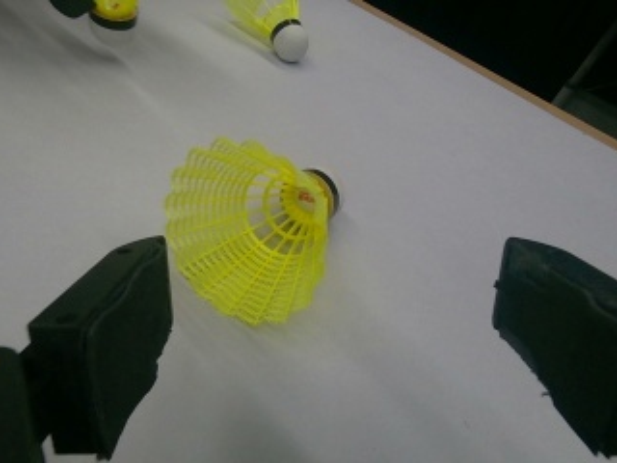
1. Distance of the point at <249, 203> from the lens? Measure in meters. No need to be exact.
About 0.19 meters.
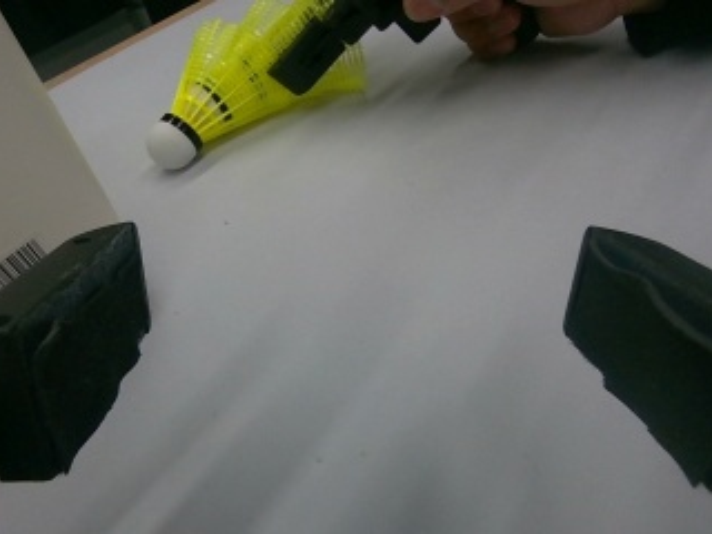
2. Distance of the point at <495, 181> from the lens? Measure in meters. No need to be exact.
About 0.22 meters.
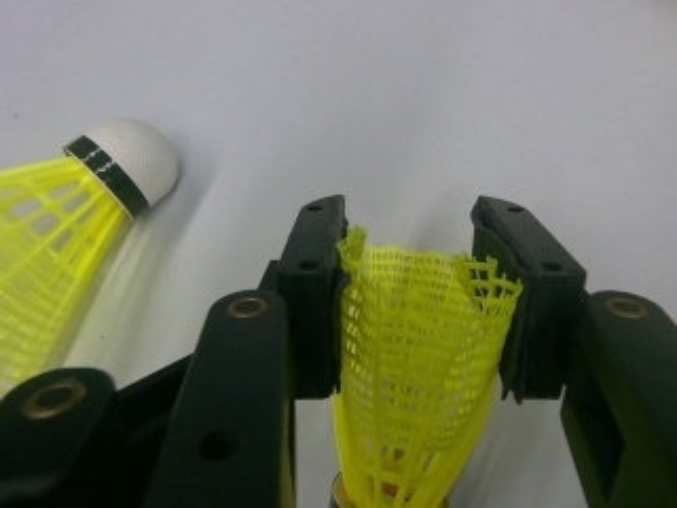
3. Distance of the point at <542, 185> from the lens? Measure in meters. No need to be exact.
About 0.13 meters.
